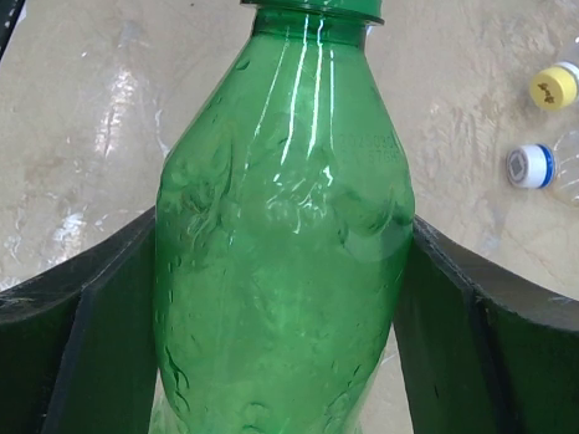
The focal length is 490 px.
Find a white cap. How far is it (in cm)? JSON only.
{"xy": [526, 164], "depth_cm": 33.0}
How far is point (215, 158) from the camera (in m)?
0.099
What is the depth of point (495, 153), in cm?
35.7
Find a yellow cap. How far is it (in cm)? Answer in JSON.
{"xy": [558, 86], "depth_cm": 32.9}
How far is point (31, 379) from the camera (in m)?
0.063
